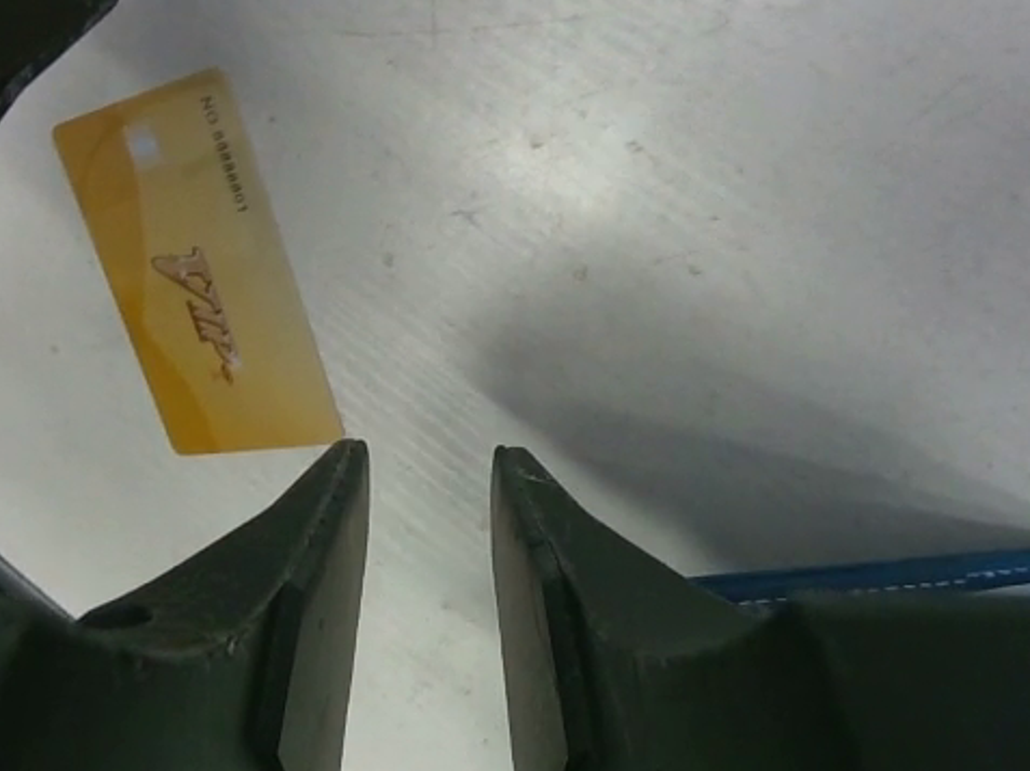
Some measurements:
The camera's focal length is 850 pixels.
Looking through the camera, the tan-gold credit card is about 18.8cm away.
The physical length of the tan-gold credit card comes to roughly 8.4cm.
